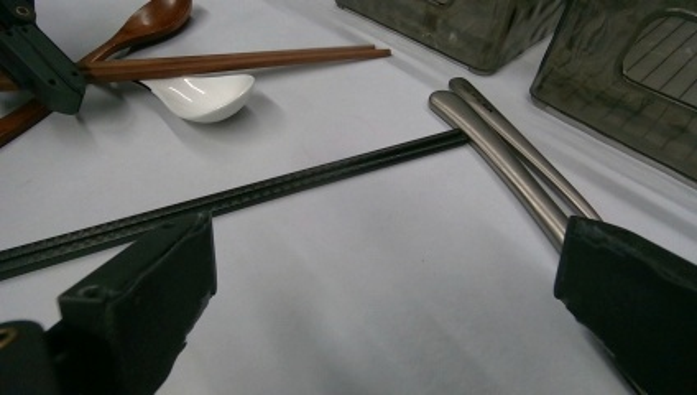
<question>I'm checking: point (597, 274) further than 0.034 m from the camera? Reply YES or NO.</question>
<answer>YES</answer>
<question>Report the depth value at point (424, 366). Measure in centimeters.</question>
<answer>12.2 cm</answer>
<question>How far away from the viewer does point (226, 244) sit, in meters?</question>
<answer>0.156 m</answer>
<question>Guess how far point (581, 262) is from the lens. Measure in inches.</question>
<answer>3.0 in</answer>
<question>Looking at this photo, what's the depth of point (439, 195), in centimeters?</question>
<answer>16.7 cm</answer>
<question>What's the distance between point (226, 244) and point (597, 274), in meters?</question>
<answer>0.134 m</answer>
